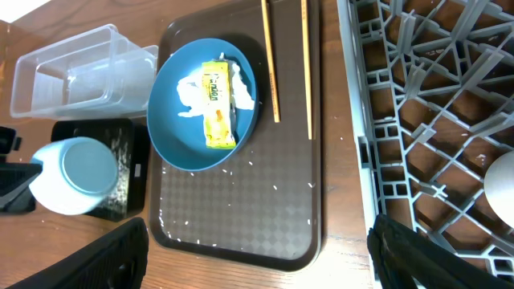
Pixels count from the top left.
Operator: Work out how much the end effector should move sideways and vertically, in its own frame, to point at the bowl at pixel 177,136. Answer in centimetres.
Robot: left by 13.1 centimetres, down by 10.0 centimetres
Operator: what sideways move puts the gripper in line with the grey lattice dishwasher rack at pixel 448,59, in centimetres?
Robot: right by 21.5 centimetres
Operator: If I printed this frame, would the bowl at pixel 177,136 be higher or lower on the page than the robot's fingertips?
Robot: higher
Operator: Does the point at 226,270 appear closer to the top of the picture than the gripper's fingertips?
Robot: no
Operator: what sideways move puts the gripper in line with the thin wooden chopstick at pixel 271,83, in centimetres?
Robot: right by 2.3 centimetres
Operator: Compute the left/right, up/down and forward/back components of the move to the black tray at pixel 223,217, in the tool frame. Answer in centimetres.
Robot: left by 4.9 centimetres, down by 20.0 centimetres, forward by 24.7 centimetres
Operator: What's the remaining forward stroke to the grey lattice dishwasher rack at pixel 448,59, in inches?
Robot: 9.1 inches
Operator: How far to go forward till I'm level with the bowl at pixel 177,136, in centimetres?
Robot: 33.1 centimetres
